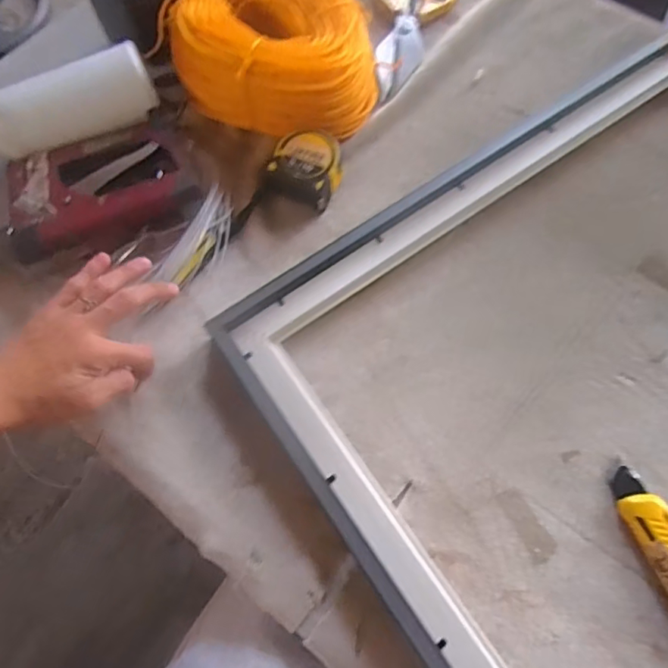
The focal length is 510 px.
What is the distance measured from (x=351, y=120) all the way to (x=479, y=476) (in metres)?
0.354

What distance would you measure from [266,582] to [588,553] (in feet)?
0.777

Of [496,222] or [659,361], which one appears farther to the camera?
[496,222]

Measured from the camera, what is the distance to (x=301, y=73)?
462mm

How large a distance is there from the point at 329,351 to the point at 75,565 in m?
0.929

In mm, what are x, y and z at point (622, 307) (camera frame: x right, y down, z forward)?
(252, -24, 444)

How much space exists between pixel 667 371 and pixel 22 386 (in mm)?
500

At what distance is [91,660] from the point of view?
102.3 centimetres

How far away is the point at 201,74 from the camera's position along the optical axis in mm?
484

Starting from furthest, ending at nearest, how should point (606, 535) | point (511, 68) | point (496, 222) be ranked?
point (511, 68), point (496, 222), point (606, 535)

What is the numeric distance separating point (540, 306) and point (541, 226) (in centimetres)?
8.0

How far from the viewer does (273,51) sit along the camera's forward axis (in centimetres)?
45.4

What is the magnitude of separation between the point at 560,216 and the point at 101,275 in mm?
409

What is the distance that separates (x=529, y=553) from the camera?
37.4 cm

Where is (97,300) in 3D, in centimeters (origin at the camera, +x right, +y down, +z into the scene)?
(-18.2, -2.6, 39.1)

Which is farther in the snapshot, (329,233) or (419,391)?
(329,233)

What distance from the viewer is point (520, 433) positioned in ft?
1.343

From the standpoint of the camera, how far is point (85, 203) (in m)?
0.451

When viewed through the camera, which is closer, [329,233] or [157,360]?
[157,360]

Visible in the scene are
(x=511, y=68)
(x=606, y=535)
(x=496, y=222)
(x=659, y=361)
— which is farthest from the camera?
(x=511, y=68)

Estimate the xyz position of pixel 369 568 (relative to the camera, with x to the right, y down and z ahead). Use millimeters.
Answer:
(25, 167, 362)

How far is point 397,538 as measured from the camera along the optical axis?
369 millimetres

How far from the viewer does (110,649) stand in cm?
104.4
